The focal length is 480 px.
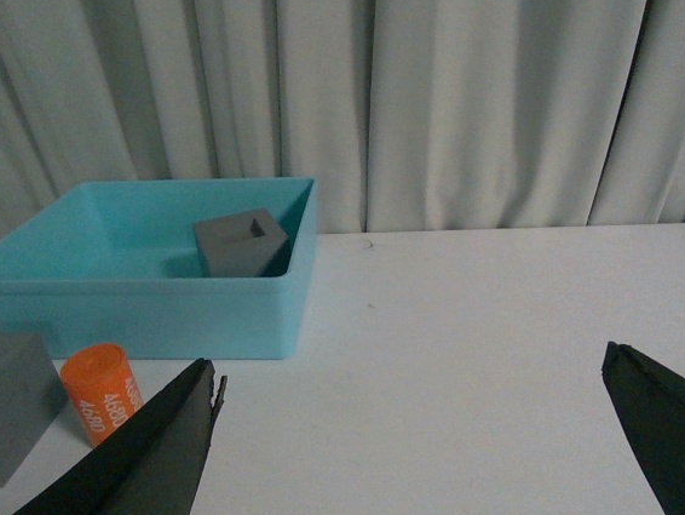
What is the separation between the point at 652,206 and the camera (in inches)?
26.51

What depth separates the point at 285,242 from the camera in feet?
1.726

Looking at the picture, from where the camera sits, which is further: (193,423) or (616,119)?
(616,119)

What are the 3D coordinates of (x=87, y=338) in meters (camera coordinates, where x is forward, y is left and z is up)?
(0.480, 0.253, -0.081)

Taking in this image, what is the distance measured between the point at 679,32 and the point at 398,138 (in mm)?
336

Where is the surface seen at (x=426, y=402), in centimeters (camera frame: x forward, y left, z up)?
(43.3, -7.6, -13.1)

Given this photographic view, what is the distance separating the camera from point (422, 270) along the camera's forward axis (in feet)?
2.029

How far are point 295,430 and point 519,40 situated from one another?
1.660 ft

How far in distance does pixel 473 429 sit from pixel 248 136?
433 millimetres

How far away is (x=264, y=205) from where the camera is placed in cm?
63.7

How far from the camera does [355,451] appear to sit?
0.392m

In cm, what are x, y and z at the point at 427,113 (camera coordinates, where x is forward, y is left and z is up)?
(59.9, -10.7, 18.0)

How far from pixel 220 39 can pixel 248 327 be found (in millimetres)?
337

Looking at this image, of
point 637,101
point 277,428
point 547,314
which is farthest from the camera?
point 637,101

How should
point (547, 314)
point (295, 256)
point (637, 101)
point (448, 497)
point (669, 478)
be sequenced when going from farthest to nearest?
point (637, 101) → point (547, 314) → point (295, 256) → point (448, 497) → point (669, 478)

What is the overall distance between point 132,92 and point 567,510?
64.2 centimetres

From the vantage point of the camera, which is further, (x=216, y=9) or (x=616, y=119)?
(x=616, y=119)

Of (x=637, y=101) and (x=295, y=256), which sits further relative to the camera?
(x=637, y=101)

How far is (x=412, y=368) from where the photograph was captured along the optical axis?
47.0cm

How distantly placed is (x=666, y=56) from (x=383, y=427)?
52.7cm

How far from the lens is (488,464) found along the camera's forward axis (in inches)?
14.81

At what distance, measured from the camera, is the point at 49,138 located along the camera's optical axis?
0.625m

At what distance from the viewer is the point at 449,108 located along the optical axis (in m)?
0.611
